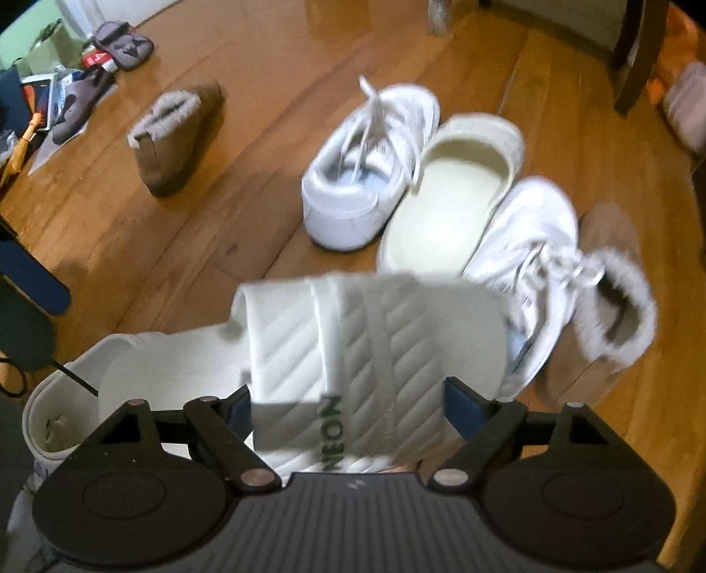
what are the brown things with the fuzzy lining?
they're a pair of slippers.
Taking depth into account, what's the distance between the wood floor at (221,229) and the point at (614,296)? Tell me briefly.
About 41.1 centimeters apart.
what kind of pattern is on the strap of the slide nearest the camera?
quilted diagonal lines
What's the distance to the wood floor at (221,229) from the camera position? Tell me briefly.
Roughly 33.8 centimeters.
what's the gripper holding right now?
a white slide sandal
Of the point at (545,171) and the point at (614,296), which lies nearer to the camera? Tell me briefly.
The point at (614,296), by the look of it.
